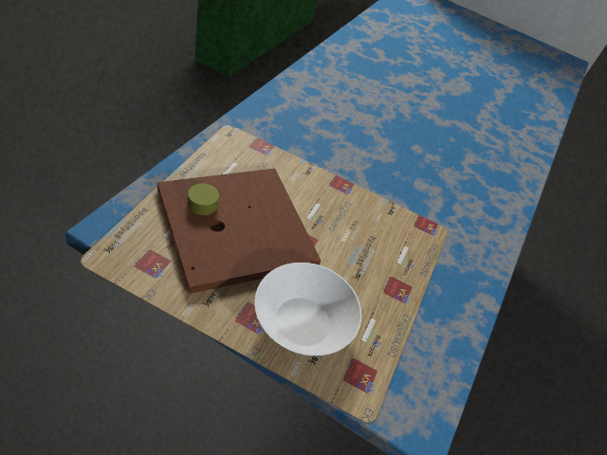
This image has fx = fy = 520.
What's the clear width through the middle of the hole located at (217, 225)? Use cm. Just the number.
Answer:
2.2
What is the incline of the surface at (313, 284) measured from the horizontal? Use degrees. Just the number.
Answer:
47
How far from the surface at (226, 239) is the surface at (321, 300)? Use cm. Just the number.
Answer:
15.6
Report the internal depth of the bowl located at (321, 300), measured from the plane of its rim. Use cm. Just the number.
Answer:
3.6
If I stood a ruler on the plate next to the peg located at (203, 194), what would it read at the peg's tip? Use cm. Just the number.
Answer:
2.1
